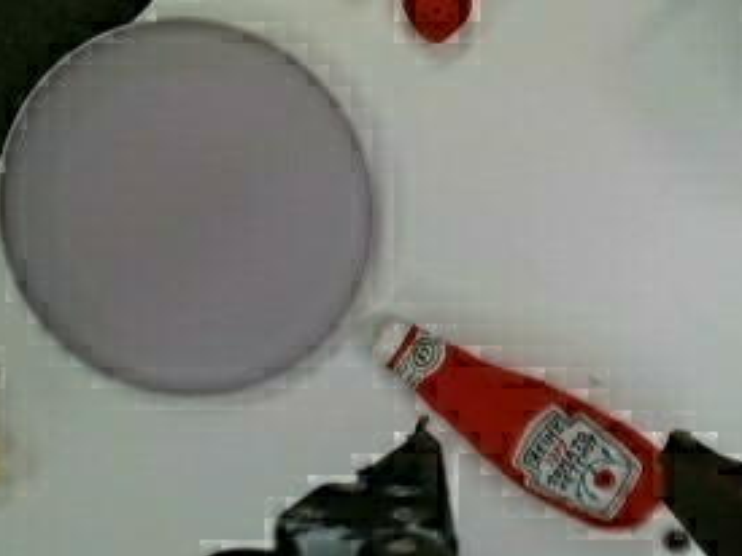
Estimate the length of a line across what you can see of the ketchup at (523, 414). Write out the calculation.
True span: about 6.2 cm
Edges: (496, 466), (541, 381)
Span in the image = sqrt((541 - 496)^2 + (466 - 381)^2) = 96 px
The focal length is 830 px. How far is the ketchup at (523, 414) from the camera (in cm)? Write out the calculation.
Depth = focal length * true span / span in the image = 830 * 6.2 / 96 = 53.6 cm
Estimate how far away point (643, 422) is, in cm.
56.1
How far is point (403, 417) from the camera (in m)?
0.56
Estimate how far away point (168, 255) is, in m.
0.54
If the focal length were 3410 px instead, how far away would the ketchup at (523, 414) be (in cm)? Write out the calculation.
Depth = focal length * true span / span in the image = 3410 * 6.2 / 96 = 220.2 cm
